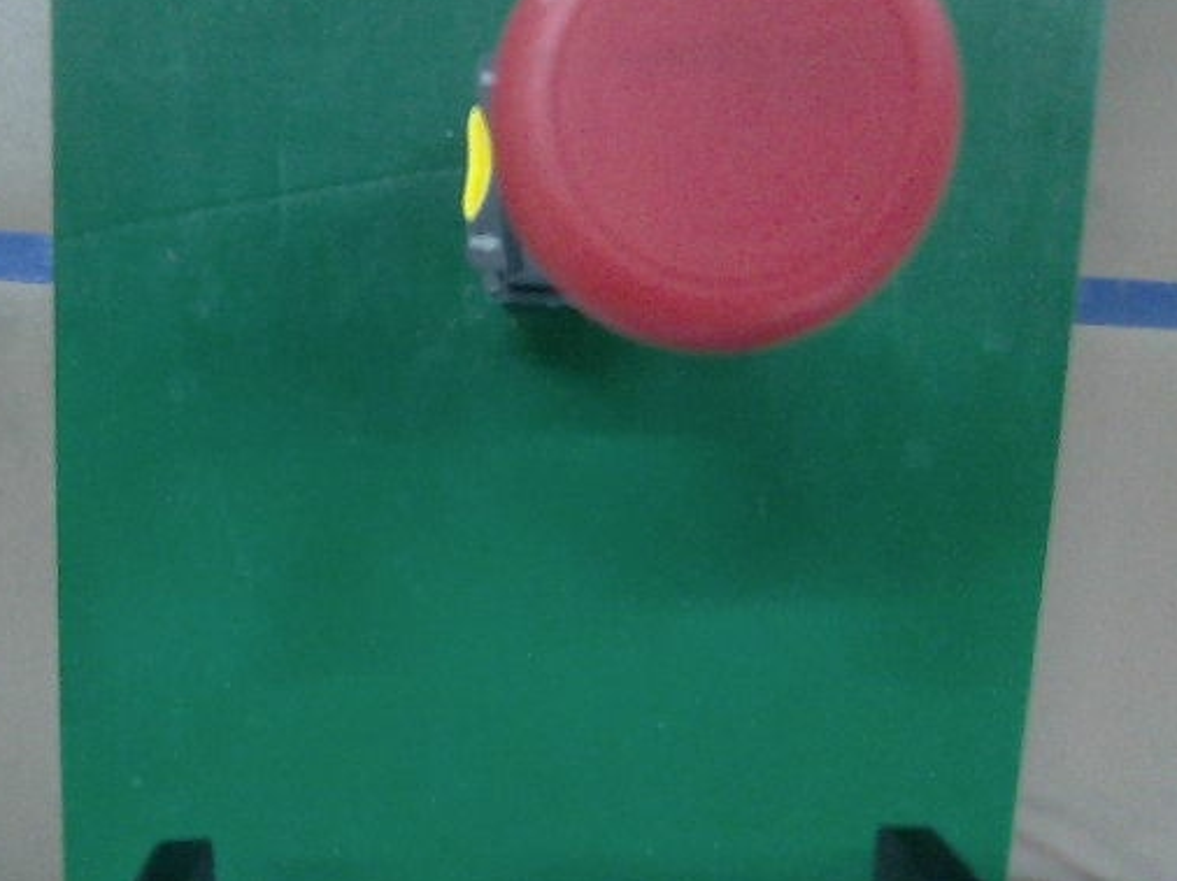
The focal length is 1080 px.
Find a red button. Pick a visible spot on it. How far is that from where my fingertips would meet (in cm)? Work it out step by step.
Where the fingertips would meet: at (538, 856), depth ≈ 16.0 cm
Red button: at (729, 82), depth ≈ 10.2 cm
Forward = object depth − fingertip depth = 10.2 − 16.0 = -5.8 cm
Right of the fingertips ≈ 1.4 cm
Down from the fingertips ≈ -9.4 cm
Total distance = √(forward² + right² + down²) = √((-5.8)² + 1.4² + (-9.4)²) = 11.1 cm
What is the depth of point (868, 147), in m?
0.104
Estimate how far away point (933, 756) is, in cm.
16.8
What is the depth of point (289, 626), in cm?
16.4
